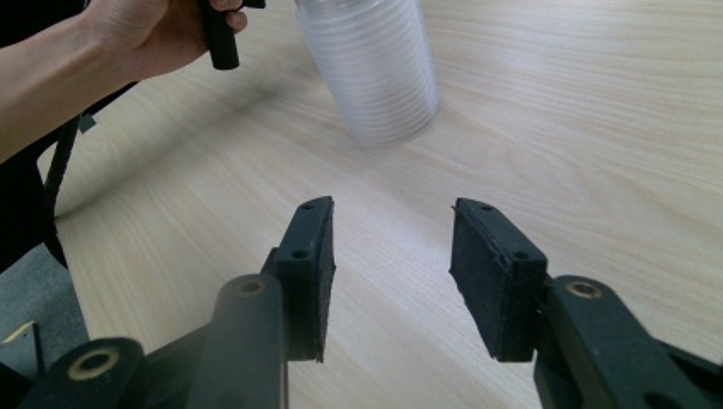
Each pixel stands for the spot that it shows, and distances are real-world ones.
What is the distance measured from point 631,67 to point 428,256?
0.173 m

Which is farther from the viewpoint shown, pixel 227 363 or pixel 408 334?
pixel 408 334

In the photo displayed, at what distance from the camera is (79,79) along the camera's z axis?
267 mm

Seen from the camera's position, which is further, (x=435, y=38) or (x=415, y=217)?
(x=435, y=38)

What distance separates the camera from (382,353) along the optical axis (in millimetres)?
169

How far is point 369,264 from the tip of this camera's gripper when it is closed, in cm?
9.1

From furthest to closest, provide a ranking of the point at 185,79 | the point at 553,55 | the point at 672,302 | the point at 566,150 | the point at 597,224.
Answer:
the point at 185,79 → the point at 553,55 → the point at 566,150 → the point at 597,224 → the point at 672,302

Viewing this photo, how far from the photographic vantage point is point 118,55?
271mm

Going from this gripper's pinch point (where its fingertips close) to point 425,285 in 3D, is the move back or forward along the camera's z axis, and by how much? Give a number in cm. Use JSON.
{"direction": "forward", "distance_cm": 7.0}

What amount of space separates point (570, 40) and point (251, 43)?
0.347 metres

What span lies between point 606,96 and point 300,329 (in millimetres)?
228

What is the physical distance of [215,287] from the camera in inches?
8.95

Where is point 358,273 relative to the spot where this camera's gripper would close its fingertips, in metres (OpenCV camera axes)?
(-0.010, 0.028, 0.086)

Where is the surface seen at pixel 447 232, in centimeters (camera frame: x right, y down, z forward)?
(4.6, 1.4, 19.6)

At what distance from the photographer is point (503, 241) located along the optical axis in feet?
0.265

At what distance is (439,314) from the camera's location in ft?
0.562

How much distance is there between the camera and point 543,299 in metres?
0.075

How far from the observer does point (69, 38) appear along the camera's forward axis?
10.17 inches

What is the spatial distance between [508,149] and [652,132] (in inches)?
2.76

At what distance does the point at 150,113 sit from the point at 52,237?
165mm

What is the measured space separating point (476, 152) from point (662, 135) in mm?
92

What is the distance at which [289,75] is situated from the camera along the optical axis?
0.362 meters

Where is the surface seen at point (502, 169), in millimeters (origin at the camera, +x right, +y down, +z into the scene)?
(80, -20, 209)

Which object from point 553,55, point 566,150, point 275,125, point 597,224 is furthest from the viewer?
point 275,125

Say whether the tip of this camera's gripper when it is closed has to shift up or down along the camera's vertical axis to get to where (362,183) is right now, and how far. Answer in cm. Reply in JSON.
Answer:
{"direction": "up", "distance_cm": 2.3}

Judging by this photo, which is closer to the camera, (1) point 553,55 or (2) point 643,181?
(2) point 643,181

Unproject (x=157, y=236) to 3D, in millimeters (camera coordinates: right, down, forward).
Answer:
(-152, 23, 278)
